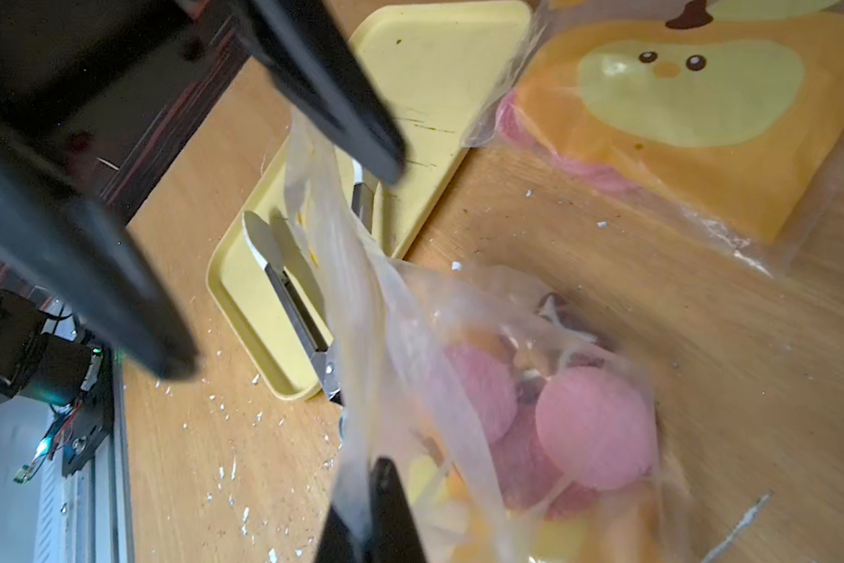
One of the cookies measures 4.2 cm across.
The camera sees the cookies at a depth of 17.6 cm.
